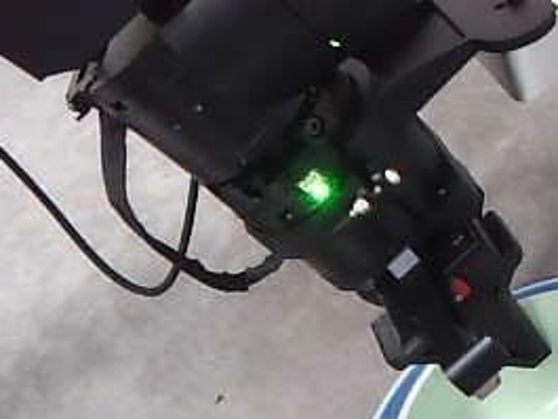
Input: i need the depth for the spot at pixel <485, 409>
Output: ~0.383 m
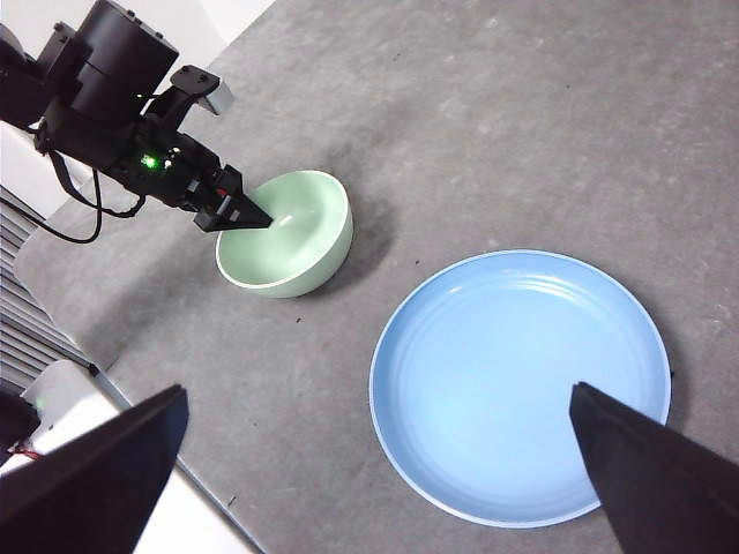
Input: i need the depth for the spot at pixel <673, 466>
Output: ~0.085 m
